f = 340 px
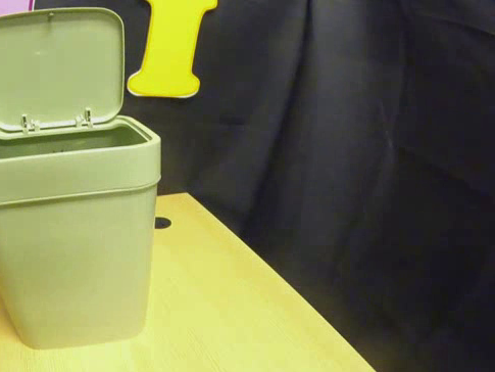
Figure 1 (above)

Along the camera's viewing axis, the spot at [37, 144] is 0.379 m out.
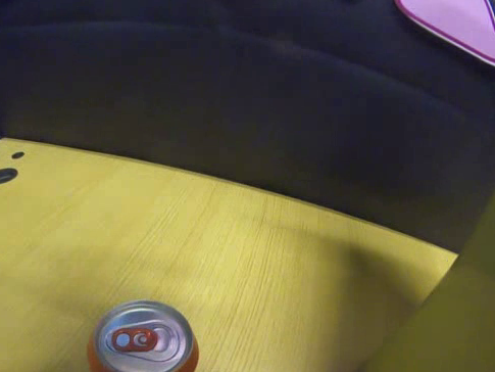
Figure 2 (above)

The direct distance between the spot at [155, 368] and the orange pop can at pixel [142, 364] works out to 0.007 m.
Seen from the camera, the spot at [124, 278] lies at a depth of 0.299 m.
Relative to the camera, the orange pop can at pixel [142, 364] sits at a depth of 0.126 m.
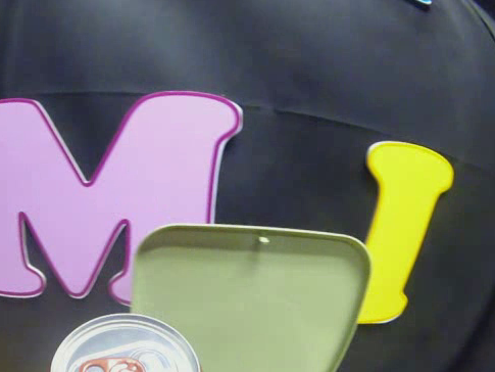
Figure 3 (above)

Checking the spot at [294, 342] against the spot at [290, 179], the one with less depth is the spot at [294, 342].
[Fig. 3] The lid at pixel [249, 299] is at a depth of 0.239 m.
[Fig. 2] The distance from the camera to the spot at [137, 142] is 0.480 m.
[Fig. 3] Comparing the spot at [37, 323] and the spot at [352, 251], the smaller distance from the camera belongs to the spot at [352, 251].
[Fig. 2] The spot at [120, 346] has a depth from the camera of 0.130 m.
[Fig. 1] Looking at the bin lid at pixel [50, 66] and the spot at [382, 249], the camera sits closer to the bin lid at pixel [50, 66].
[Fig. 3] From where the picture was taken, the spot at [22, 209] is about 0.335 m away.
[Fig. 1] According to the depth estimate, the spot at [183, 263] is 0.532 m from the camera.
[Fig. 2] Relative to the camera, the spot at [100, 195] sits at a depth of 0.418 m.
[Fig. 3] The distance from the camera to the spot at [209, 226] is 0.226 m.
